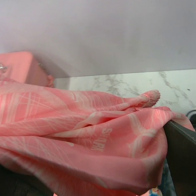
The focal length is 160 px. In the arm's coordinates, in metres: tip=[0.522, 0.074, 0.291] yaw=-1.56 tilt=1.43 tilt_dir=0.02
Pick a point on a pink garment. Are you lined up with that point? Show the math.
Pink garment: pixel (88, 135)
Where the gripper would land, going straight down: (113, 120)
Offset right in the image ≈ -0.010 m
Offset up in the image ≈ -0.031 m
Image right, in the arm's axes = (cos(yaw), sin(yaw)) = (cos(-1.56), sin(-1.56)) = (0.011, -1.000)
Image up, in the arm's axes = (-sin(yaw), cos(yaw)) = (1.000, 0.011)
Move = offset right × image right + offset up × image up = -0.010 × (0.011, -1.000) + (-0.031) × (1.000, 0.011) = (-0.031, 0.010) m
New position = tip + move = (0.522, 0.074) + (-0.031, 0.010) = (0.491, 0.084) m
Distance to move = √((-0.031)² + 0.010²) = 0.033 m
Lined up (within 0.02 m)? 0.033 ≥ 0.02, so no
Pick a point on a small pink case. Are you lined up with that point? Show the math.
Small pink case: pixel (19, 65)
Where the gripper would land, going straight down: (113, 120)
Offset right in the image ≈ -0.240 m
Offset up in the image ≈ 0.209 m
Image right, in the arm's axes = (cos(yaw), sin(yaw)) = (cos(-1.56), sin(-1.56)) = (0.011, -1.000)
Image up, in the arm's axes = (-sin(yaw), cos(yaw)) = (1.000, 0.011)
Move = offset right × image right + offset up × image up = -0.240 × (0.011, -1.000) + 0.209 × (1.000, 0.011) = (0.206, 0.242) m
New position = tip + move = (0.522, 0.074) + (0.206, 0.242) = (0.728, 0.316) m
Distance to move = √(0.206² + 0.242²) = 0.318 m
Lined up (within 0.02 m)? 0.318 ≥ 0.02, so no
